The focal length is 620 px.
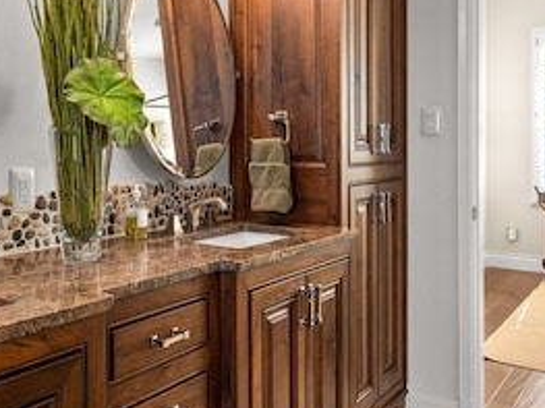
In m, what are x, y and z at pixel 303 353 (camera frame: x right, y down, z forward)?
(0.07, 0.43, 1.91)

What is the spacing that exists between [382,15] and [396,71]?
0.27 metres

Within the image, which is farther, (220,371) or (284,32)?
(284,32)

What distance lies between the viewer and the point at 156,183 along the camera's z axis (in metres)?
2.15

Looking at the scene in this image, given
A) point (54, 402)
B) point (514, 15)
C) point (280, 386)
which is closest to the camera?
point (54, 402)

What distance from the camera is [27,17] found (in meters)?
1.63

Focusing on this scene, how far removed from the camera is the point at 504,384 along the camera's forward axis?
3.37 meters

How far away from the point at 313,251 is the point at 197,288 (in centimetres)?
51

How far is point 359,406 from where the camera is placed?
2.41 meters

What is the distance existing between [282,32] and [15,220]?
51.0 inches

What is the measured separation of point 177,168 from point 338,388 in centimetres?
90

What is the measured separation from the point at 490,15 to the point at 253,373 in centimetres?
528

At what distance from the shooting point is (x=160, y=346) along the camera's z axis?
4.69 feet

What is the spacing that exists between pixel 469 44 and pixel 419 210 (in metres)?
0.72

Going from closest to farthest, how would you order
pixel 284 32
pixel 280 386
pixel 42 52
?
pixel 42 52 → pixel 280 386 → pixel 284 32

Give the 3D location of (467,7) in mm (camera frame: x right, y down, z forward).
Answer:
(772, -813, 2683)

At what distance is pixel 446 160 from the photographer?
2.79 m

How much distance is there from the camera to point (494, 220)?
620cm

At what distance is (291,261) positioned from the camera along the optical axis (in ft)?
5.98

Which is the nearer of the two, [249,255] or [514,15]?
[249,255]

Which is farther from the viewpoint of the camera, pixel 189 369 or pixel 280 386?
pixel 280 386

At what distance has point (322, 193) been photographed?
7.82ft

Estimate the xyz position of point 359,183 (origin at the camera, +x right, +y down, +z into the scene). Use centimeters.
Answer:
(31, -9, 249)
